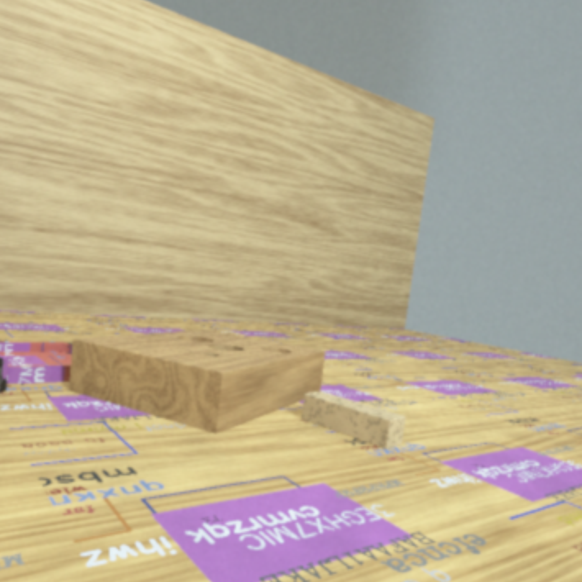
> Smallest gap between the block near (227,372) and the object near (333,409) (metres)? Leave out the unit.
0.027
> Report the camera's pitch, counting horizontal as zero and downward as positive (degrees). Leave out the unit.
2
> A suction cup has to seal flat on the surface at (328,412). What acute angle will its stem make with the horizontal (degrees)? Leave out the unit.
1
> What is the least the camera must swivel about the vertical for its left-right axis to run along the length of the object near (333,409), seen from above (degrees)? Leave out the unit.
41
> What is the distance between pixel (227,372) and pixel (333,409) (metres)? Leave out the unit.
0.094
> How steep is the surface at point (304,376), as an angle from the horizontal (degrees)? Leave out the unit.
90
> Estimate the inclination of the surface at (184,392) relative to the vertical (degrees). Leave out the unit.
0
